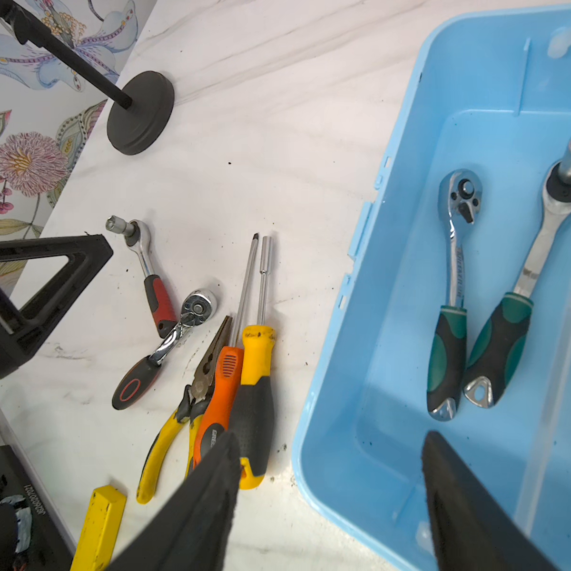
(1) In an upside-down mirrored copy of this picture, flipped only top to bottom, which half holds the black-handled ratchet located at 165,346: right or left?
a. right
b. left
Solution: b
(2) If the red-handled ratchet located at 152,282 gets towed away from the middle of the image, which side goes first, left or right?
a. left
b. right
Solution: a
(3) After swapping the positions of the red-handled ratchet located at 152,282 and the yellow screwdriver located at 255,386 in an editor, which side of the red-handled ratchet located at 152,282 is the yellow screwdriver located at 255,386 on, right or left?
a. left
b. right
Solution: a
(4) A tight bounding box around the yellow screwdriver located at 255,386 must grow to also include the black-handled ratchet located at 165,346. Which side edge has to be pushed outward, the right or left one?
a. left
b. right
Solution: a
